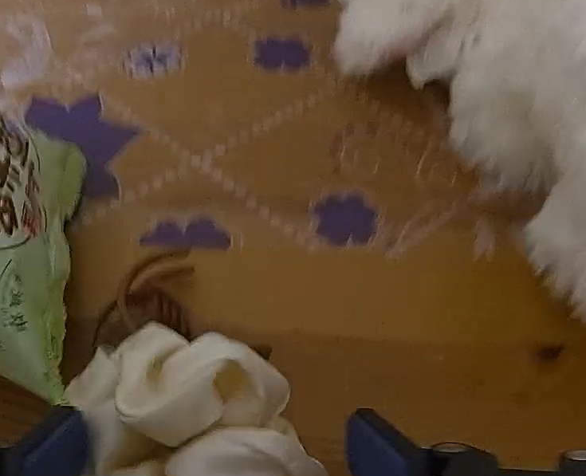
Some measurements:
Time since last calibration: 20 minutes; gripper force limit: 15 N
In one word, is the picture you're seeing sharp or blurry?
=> Blurry
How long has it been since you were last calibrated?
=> It has been 20 minutes since I was last calibrated.
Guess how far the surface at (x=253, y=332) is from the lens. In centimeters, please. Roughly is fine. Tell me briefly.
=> The surface at (x=253, y=332) appears at a camera distance of 20cm.
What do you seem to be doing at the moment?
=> I seem to be reaching for an item on a cluttered wooden surface.
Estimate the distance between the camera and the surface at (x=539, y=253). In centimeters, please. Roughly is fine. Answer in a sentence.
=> Looking through the camera, the surface at (x=539, y=253) is about 21cm away.
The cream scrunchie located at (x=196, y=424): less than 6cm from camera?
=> no
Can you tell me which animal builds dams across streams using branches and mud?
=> The beaver
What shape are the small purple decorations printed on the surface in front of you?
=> Like flowers with rounded petals
